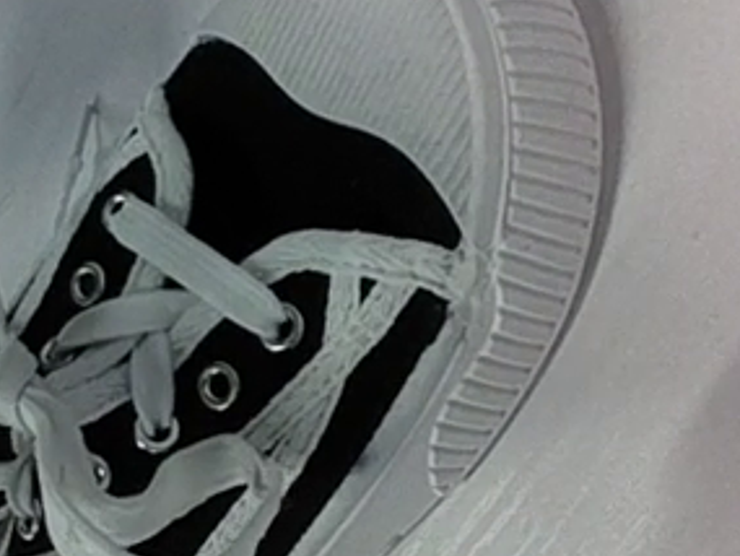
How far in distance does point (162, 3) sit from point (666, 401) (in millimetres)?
170

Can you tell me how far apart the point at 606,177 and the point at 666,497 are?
6.1 cm

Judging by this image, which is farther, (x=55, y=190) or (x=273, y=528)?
(x=55, y=190)

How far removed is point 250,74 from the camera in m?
0.17

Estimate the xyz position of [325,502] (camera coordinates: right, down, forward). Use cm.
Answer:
(-0.7, 3.9, 15.2)

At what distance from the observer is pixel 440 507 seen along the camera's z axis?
183 millimetres

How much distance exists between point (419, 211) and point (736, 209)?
6.1 centimetres

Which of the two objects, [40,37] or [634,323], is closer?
[634,323]

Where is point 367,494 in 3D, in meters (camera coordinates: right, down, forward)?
(0.000, 0.037, 0.152)

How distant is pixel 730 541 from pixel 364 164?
9.6 cm

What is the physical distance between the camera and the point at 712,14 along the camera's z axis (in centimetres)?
16.1

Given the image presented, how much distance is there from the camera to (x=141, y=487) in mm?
153

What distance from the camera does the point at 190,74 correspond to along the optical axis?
0.575 feet

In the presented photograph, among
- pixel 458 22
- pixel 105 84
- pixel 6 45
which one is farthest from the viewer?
pixel 6 45

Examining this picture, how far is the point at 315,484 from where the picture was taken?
0.497 ft

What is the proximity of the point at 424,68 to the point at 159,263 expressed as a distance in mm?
59

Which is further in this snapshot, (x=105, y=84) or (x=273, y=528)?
(x=105, y=84)

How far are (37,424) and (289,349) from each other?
0.04 metres

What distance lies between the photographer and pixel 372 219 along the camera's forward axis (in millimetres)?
153

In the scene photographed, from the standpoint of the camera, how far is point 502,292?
14.7 centimetres

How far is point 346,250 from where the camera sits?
0.15 meters

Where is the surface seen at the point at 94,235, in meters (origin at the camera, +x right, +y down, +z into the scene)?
(-0.054, -0.009, 0.171)

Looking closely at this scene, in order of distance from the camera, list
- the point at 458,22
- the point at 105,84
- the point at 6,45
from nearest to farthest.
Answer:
1. the point at 458,22
2. the point at 105,84
3. the point at 6,45
